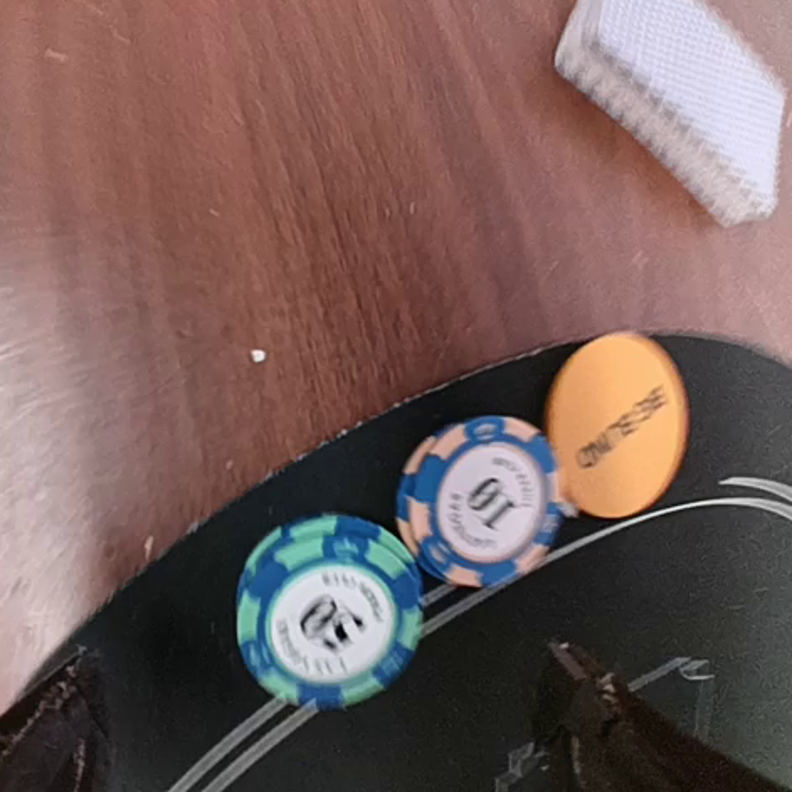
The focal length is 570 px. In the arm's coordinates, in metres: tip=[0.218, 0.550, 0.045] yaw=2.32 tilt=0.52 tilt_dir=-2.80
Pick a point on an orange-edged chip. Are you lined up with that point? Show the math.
Orange-edged chip: at (617, 421)
Where the gripper would land: (305, 649)
Error right in the image ≈ 0.084 m
Error up in the image ≈ 0.046 m
Image right, in the arm's axes = (cos(yaw), sin(yaw)) = (cos(2.32), sin(2.32)) = (-0.681, 0.732)
Image up, in the arm's axes = (-sin(yaw), cos(yaw)) = (-0.732, -0.681)
Move = error right × image right + error up × image up = 0.084 × (-0.681, 0.732) + 0.046 × (-0.732, -0.681) = (-0.091, 0.030) m
New position = tip + move = (0.218, 0.550) + (-0.091, 0.030) = (0.127, 0.580) m
Distance to move = √((-0.091)² + 0.030²) = 0.096 m
Lined up (within 0.02 m)? 0.096 ≥ 0.02, so no
